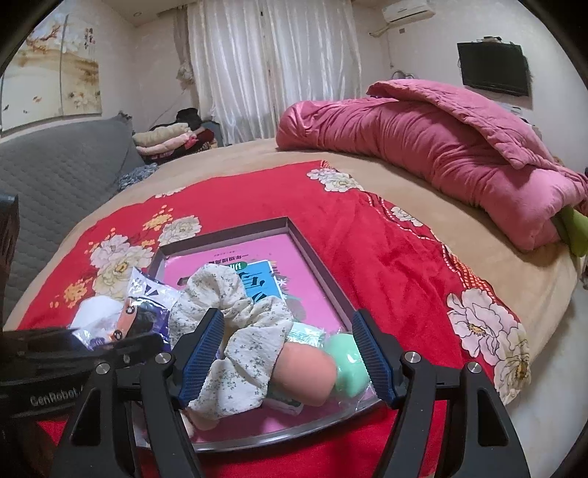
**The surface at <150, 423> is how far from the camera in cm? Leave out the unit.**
4.0

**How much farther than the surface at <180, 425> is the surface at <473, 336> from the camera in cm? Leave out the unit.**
12.8

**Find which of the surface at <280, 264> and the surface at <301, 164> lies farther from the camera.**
surface at <301, 164>

